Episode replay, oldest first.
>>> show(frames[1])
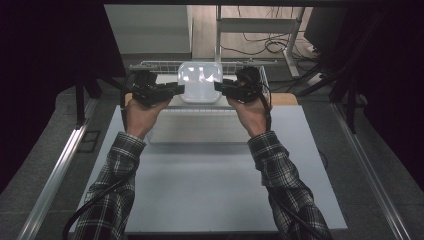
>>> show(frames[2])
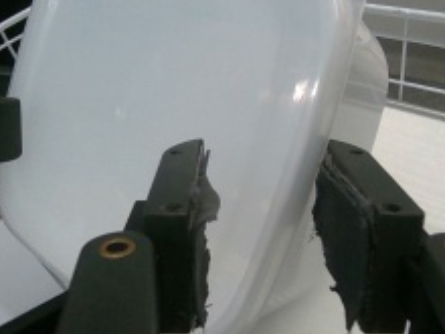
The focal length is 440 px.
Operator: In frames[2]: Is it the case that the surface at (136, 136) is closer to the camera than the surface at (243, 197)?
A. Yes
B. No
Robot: B.
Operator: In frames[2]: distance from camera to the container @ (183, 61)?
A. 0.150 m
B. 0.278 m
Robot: A.
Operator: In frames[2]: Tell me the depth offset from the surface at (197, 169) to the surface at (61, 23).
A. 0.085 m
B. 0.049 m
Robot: A.
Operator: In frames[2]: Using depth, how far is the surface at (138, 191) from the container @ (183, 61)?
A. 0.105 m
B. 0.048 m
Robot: B.
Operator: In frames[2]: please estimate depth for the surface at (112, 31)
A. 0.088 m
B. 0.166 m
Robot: B.
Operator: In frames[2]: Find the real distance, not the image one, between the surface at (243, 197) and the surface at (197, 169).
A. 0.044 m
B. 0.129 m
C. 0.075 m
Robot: A.
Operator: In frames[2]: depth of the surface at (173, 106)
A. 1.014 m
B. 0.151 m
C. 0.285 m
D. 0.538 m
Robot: B.
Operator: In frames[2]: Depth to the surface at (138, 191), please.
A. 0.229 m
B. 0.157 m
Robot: B.
